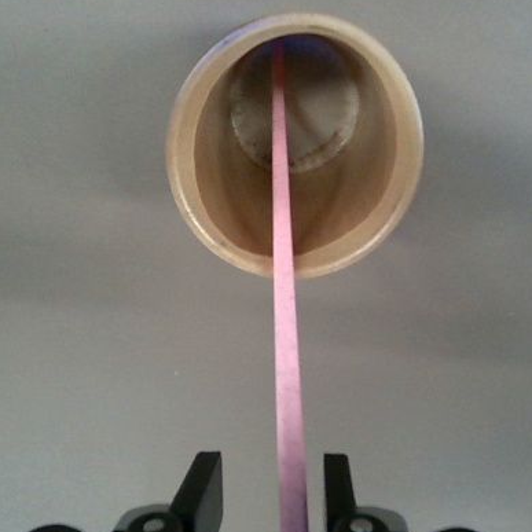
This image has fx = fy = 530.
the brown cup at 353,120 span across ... 8.0 centimetres
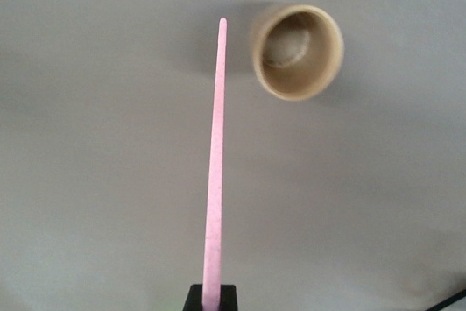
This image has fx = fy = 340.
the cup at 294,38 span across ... 8.3 centimetres
